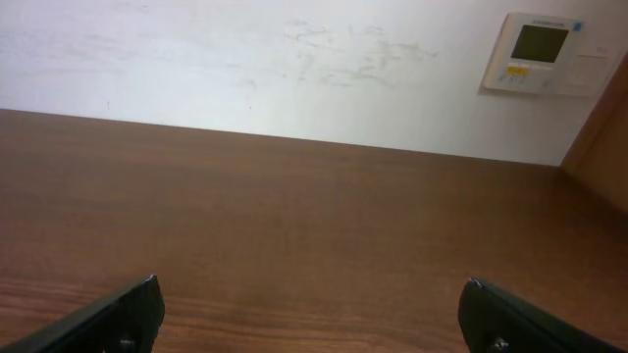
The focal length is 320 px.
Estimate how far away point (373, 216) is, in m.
0.430
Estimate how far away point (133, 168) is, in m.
0.464
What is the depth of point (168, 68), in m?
0.562
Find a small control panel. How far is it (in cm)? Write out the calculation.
Pixel: (539, 54)
Endpoints: (496, 49), (573, 59)
Span in the image = √((573 - 496)² + (59 - 49)²) = 78 px
Actual span ≈ 13.9 cm
Depth = focal length × actual span / span in the image = 320 × 13.9 / 78 = 57.0 cm
